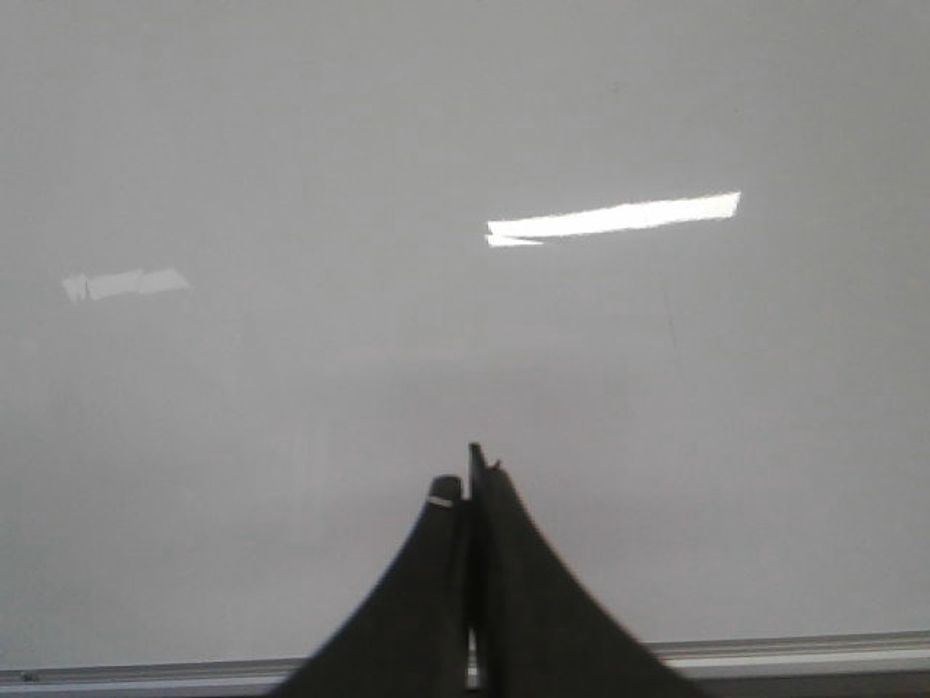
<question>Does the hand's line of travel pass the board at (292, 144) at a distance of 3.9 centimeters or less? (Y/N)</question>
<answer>N</answer>
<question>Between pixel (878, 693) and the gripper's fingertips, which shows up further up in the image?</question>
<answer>The gripper's fingertips</answer>
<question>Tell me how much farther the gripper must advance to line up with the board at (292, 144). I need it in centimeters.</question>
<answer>Approx. 27.2 centimeters</answer>
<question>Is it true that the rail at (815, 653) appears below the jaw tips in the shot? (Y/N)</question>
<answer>Y</answer>
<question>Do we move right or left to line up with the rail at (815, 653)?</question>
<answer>Right</answer>
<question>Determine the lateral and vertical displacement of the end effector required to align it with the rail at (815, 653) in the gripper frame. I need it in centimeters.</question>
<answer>Right by 15.9 centimeters, down by 18.4 centimeters</answer>
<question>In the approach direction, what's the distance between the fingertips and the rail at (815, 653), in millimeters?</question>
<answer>Approx. 163 millimeters</answer>
